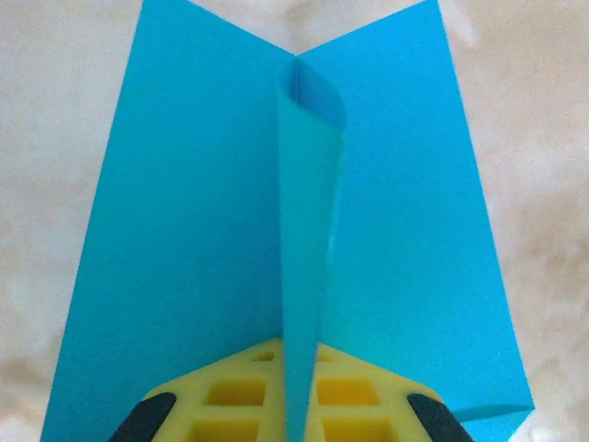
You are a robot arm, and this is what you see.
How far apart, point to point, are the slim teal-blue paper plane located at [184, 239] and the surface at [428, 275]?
It comes to 6.2 cm.
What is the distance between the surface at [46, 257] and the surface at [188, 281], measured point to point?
About 3.8 cm.
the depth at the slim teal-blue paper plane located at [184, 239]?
The camera is 9.0 cm from the slim teal-blue paper plane located at [184, 239].
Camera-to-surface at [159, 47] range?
Looks like 8.9 cm.
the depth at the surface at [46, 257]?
Close to 9.3 cm.
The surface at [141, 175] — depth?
About 8.9 cm.
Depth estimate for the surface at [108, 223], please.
8.8 cm or so.
